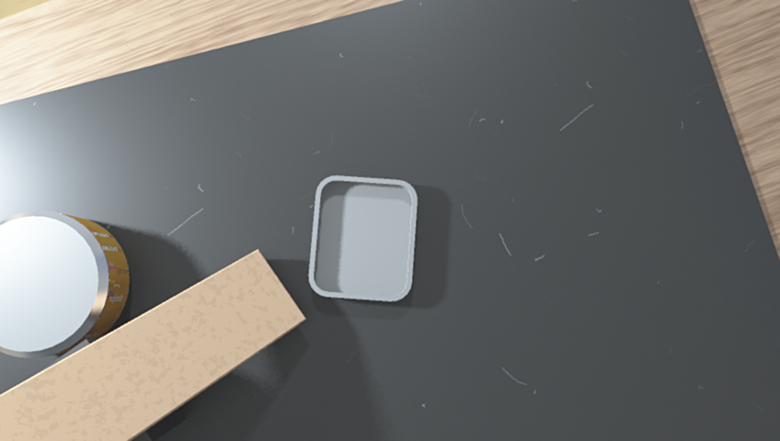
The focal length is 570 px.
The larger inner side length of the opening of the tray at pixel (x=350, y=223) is 3 inches.
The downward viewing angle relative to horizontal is 84°.
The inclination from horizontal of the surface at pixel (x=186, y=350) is 30°.
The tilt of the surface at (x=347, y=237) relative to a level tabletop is 0°.
